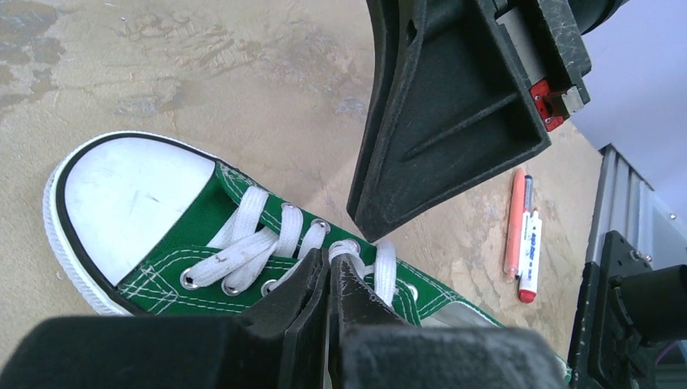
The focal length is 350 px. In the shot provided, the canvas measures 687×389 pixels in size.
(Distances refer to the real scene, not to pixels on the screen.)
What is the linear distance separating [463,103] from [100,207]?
0.152 m

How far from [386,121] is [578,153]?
0.474 meters

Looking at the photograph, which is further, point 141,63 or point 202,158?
point 141,63

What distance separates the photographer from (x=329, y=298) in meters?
0.095

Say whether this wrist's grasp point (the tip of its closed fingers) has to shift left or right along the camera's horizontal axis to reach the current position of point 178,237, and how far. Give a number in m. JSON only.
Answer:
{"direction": "left", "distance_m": 0.065}

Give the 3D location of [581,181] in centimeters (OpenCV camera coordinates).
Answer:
(30.5, -2.2, 45.2)

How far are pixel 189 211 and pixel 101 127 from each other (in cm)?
8.9

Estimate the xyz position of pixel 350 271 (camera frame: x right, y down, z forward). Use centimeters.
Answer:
(0.0, 2.4, 11.2)

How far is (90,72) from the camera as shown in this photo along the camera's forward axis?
20.1 centimetres

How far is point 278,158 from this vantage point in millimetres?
239

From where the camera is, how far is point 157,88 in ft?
0.714

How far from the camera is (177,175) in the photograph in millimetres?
158

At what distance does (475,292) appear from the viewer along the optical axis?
10.76 inches

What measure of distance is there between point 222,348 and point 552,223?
41.2 centimetres

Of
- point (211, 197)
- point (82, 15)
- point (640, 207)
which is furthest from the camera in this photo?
point (640, 207)

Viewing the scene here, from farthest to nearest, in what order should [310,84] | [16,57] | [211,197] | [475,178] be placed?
[310,84] > [16,57] > [211,197] > [475,178]

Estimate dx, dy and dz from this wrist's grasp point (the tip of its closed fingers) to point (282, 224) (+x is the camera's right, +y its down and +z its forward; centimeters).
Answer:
(-2.2, -1.3, 1.0)

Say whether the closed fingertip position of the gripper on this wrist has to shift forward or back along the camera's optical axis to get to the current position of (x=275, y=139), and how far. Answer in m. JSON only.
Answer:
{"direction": "forward", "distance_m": 0.096}

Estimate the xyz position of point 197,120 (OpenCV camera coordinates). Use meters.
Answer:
(-0.097, -0.050, 0.221)

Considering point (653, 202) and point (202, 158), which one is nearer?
point (202, 158)

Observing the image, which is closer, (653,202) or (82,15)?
(82,15)

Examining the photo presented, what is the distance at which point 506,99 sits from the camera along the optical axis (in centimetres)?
12.6

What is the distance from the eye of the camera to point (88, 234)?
138 mm

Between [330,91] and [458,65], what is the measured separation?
0.585ft

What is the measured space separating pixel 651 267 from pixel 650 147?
0.196 meters

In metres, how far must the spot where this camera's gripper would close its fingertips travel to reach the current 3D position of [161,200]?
0.077

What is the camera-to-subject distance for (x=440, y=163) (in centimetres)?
13.9
